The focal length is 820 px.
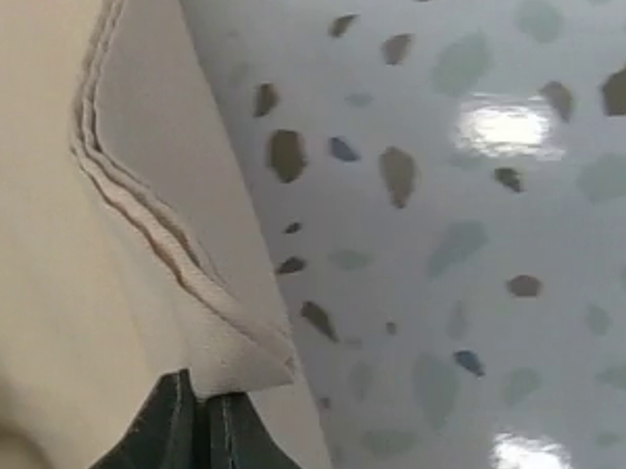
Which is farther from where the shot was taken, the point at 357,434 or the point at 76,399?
the point at 76,399

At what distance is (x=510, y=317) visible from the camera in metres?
0.281

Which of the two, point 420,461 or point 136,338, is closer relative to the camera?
point 420,461

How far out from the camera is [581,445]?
278mm

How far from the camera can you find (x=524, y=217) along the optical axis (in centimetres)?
27.6

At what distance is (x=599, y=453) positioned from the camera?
10.89 inches

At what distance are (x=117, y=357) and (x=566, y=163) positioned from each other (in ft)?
0.599

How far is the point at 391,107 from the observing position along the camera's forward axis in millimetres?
285

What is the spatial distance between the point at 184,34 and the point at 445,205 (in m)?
0.110

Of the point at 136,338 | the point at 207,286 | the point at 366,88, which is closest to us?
the point at 207,286

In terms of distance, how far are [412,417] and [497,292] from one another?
0.177ft

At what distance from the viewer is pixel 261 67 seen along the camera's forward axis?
29.7 cm

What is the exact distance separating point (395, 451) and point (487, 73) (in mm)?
134

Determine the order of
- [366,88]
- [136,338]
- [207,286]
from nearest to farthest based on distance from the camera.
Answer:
[207,286], [366,88], [136,338]

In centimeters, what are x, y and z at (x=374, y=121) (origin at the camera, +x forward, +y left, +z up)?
(28.7, -2.0, 3.8)

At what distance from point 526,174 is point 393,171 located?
43 millimetres

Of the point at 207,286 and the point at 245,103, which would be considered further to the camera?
the point at 245,103

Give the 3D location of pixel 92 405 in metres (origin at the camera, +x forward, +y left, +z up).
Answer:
(0.333, 0.092, -0.072)

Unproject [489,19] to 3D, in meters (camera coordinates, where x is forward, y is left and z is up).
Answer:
(0.274, -0.055, 0.067)

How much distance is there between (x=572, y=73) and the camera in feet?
0.880

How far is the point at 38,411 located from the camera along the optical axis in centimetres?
34.2

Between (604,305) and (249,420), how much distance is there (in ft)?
0.608

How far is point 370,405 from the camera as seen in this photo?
0.978 ft
